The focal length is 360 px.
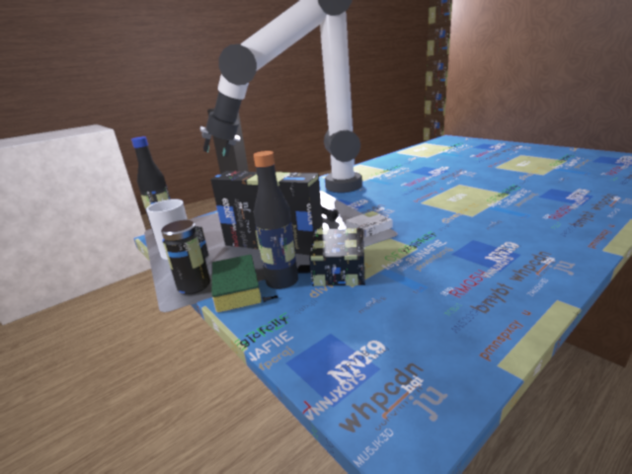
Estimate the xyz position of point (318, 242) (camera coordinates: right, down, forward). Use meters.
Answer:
(0.004, 0.010, 0.653)

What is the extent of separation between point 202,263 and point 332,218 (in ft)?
1.132

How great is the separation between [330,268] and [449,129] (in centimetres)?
127.2

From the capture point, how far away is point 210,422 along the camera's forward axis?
1.338m

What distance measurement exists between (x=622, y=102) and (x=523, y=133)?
302mm

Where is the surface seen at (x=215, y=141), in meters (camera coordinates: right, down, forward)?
(-0.594, -0.565, 2.146)

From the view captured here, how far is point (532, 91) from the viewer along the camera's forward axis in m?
1.318

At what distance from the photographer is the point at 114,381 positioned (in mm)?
1557

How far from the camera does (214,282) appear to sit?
1.975 feet

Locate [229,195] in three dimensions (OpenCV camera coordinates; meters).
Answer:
(-0.177, -0.086, 0.741)

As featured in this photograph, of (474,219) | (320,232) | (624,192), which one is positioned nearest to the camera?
(320,232)

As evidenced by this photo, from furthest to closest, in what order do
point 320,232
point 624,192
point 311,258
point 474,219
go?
1. point 624,192
2. point 474,219
3. point 320,232
4. point 311,258

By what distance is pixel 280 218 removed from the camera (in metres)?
0.580

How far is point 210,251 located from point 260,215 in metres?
0.262

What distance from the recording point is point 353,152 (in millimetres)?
1018

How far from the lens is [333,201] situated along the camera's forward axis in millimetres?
997

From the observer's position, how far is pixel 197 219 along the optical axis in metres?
0.963

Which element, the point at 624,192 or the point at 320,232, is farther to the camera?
the point at 624,192

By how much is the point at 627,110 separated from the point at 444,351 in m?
1.181

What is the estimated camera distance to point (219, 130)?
93.2cm

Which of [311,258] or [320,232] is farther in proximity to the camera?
[320,232]

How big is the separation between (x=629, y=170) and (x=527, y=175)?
27.0 cm
